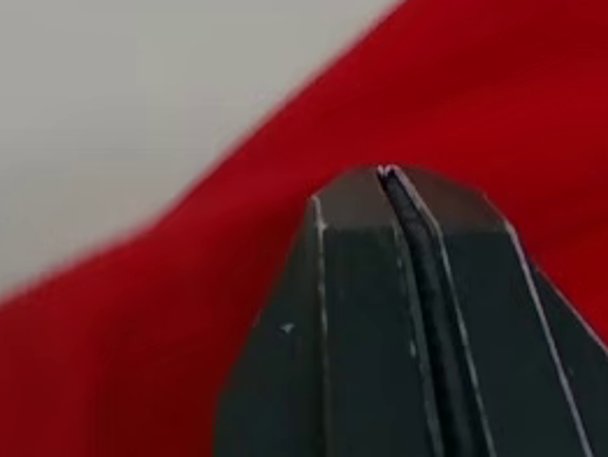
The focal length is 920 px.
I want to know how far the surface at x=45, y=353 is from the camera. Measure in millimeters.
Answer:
Close to 81 mm.
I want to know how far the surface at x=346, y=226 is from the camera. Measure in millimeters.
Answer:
Close to 74 mm.
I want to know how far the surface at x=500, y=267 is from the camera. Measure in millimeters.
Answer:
Close to 70 mm.
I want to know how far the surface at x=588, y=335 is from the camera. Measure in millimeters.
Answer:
Close to 68 mm.
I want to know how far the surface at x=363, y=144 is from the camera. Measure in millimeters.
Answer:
Close to 105 mm.
